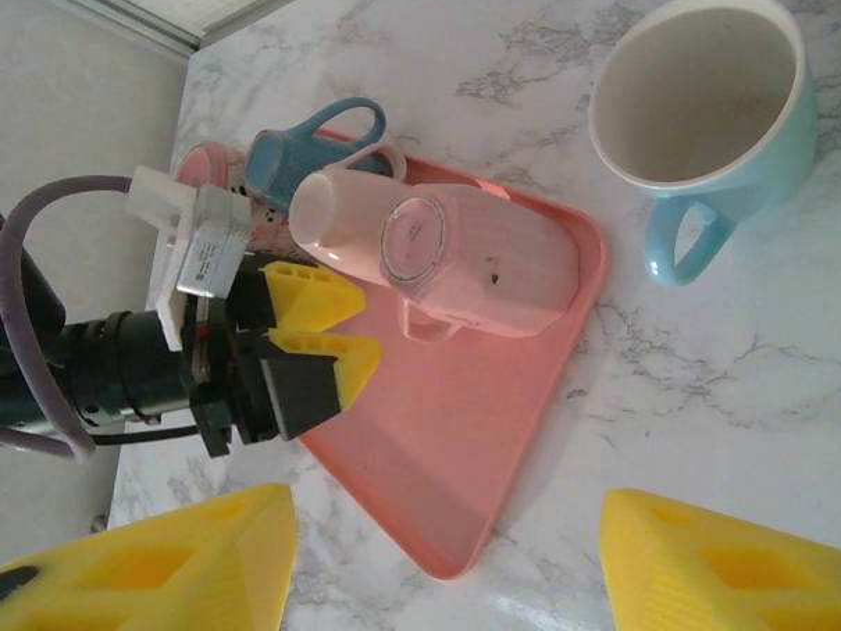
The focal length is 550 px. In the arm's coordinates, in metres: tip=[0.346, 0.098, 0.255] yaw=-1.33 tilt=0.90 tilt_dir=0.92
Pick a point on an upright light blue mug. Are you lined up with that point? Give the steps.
Upright light blue mug: pixel (702, 103)
Going straight down, the gripper lands at: (747, 457)
Offset right in the picture ≈ 0.008 m, after correcting for the viewing angle (in raw pixels, the point is left of the landing spot)
Offset up in the picture ≈ 0.172 m
Picture right, in the arm's axes = (cos(yaw), sin(yaw)) = (cos(-1.33), sin(-1.33)) = (0.238, -0.971)
Picture up, in the arm's axes = (-sin(yaw), cos(yaw)) = (0.971, 0.238)
Move = offset right × picture right + offset up × picture up = 0.008 × (0.238, -0.971) + 0.172 × (0.971, 0.238) = (0.169, 0.033) m
Target = tip + move = (0.346, 0.098) + (0.169, 0.033) = (0.515, 0.131) m
Distance to move = √(0.169² + 0.033²) = 0.172 m
Lined up (within 0.02 m)? 0.172 ≥ 0.02, so no
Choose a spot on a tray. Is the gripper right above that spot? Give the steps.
Tray: pixel (459, 451)
Going straight down, the gripper lands at: (747, 457)
Offset right in the picture ≈ -0.185 m
Offset up in the picture ≈ -0.001 m
Picture right, in the arm's axes = (cos(yaw), sin(yaw)) = (cos(-1.33), sin(-1.33)) = (0.238, -0.971)
Picture up, in the arm's axes = (-sin(yaw), cos(yaw)) = (0.971, 0.238)
Move = offset right × picture right + offset up × picture up = -0.185 × (0.238, -0.971) + (-0.001) × (0.971, 0.238) = (-0.045, 0.179) m
Target = tip + move = (0.346, 0.098) + (-0.045, 0.179) = (0.301, 0.277) m
Distance to move = √((-0.045)² + 0.179²) = 0.185 m
Lined up (within 0.02 m)? 0.185 ≥ 0.02, so no
